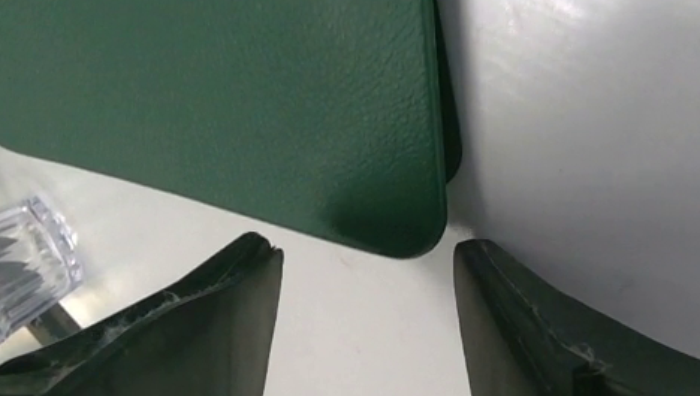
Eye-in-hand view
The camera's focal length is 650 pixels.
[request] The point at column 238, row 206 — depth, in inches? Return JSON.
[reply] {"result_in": 8.3}
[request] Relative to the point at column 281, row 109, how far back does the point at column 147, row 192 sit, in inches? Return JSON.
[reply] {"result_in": 4.2}
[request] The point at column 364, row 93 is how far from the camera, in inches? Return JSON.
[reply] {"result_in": 5.7}
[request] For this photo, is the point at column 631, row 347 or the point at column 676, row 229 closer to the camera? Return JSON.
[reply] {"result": "point at column 631, row 347"}
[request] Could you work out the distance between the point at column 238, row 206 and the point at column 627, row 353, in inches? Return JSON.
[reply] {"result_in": 5.9}
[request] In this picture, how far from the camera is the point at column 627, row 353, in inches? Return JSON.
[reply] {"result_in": 3.1}
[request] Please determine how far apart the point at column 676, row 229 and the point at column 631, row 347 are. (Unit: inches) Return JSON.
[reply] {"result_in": 1.6}
